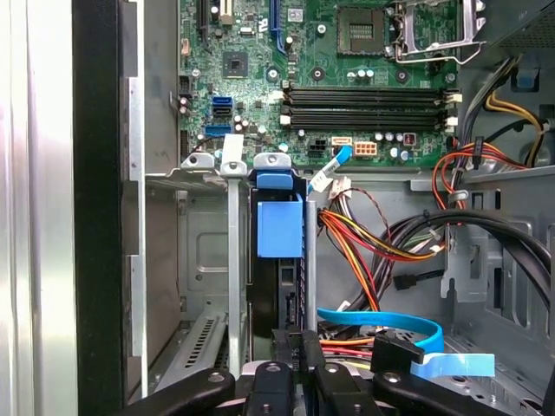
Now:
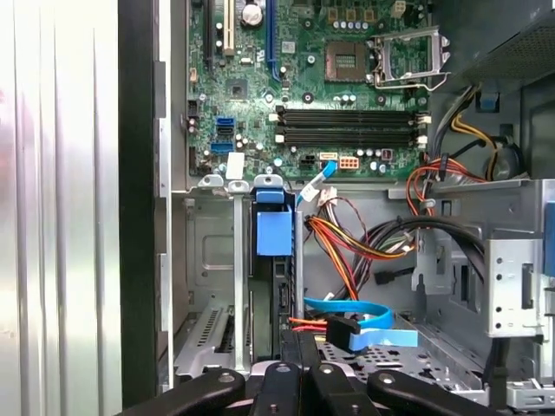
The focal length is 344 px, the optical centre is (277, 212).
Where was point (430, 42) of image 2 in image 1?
[461, 8]
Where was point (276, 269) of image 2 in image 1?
[282, 274]
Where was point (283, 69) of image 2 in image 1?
[289, 40]
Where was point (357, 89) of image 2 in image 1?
[375, 64]
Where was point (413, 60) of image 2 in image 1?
[439, 30]
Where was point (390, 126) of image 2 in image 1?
[413, 106]
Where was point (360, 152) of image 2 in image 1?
[378, 137]
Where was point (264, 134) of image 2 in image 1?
[268, 116]
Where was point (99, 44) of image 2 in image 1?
hidden
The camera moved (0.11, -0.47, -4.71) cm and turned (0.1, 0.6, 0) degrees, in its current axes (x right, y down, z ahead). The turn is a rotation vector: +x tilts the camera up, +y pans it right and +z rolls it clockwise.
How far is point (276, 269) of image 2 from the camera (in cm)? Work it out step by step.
Match in image 1: (282, 274)
Lens distortion: small
Without the rotation = (282, 274) rotated by (-0.1, -0.6, 0) degrees = (278, 275)
Parallax in y = 275 - 269 = 6 px, too small to triangulate
Depth ≈ 21.3 cm
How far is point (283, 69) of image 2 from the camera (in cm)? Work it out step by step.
Match in image 1: (289, 40)
Lens distortion: small
Without the rotation = (289, 40) rotated by (-0.1, -0.6, 0) degrees = (285, 41)
Parallax in y = 41 - 69 = -28 px
Pixels from centre = 41 - 212 = -171 px
Depth = (focal length * move down - pixels from centre * move ahead) / parallax = (344 * (-0.47) - (-171) * (-4.71)) / (-28) = (-161.68 - 805.41) / (-28) = -967.09 / (-28) = 34.5 cm
